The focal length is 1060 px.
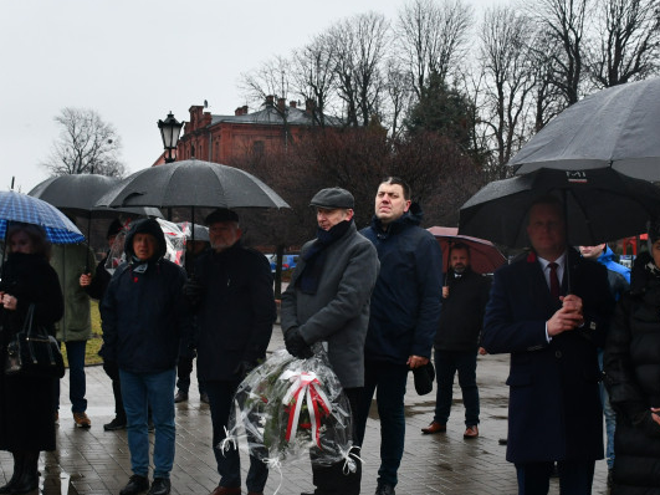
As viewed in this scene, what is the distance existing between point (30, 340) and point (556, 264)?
4.00m

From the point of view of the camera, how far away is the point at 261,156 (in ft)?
163

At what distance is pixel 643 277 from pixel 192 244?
471 cm

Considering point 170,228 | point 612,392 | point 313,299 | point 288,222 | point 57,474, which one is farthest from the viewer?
point 288,222

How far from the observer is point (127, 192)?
7628 millimetres

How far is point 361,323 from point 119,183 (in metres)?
3.27

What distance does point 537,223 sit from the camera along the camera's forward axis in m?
5.45

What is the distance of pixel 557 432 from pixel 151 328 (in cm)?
337

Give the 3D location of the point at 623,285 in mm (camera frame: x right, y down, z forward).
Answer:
(1704, 221, 6130)

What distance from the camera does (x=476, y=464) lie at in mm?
9008

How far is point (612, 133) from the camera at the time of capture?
4.47 metres

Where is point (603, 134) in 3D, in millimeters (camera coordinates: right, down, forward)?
(1162, -477, 4506)

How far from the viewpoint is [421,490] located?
314 inches

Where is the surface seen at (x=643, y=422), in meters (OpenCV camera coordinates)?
(1.44, 0.80, 4.83)

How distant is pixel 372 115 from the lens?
186 feet

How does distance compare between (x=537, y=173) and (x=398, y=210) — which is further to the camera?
(x=398, y=210)

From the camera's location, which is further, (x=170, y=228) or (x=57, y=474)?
(x=170, y=228)

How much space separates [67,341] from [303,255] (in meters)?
4.48

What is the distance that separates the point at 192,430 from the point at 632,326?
6521 millimetres

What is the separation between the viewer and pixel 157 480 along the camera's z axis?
7.61 metres

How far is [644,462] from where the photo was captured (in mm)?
4852

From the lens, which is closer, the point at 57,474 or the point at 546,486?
the point at 546,486

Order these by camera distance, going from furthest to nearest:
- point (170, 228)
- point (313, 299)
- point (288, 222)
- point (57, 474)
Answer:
1. point (288, 222)
2. point (170, 228)
3. point (57, 474)
4. point (313, 299)
